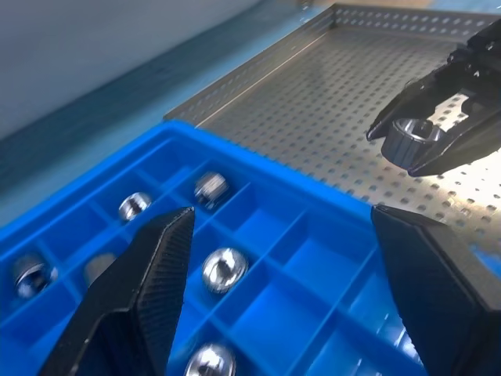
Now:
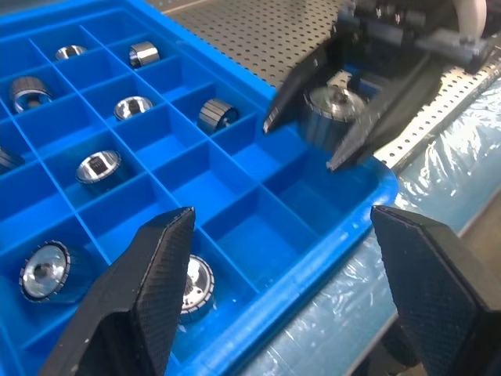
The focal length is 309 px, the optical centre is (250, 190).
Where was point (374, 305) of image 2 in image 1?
out of view
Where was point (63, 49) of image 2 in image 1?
[126, 202]
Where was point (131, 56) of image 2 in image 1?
[196, 193]
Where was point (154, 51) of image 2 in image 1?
[221, 181]
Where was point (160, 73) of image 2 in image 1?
[235, 208]
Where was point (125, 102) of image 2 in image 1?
[211, 261]
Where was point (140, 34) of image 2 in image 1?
[200, 165]
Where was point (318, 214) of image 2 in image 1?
out of view
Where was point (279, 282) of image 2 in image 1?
out of view
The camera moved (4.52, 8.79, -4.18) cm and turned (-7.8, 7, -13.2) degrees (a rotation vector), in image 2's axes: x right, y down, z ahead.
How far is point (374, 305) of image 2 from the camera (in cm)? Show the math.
In image 1: out of view, so can't triangulate
Estimated depth ≈ 20.1 cm
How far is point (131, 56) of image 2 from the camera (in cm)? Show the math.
In image 1: (196, 193)
Lens distortion: small
Corrected for the turn = (196, 193) rotated by (7.8, -7, 13.2) degrees = (161, 133)
Parallax in y = 133 - 56 = 77 px
Pixels from centre = 133 - 190 = -57 px
Depth = (focal length × move down - pixels from centre × move ahead) / parallax = (309 × 8.79 - (-57) × (-4.18)) / 77 = (2716.11 - 238.26) / 77 = 2477.85 / 77 = 32.2 cm
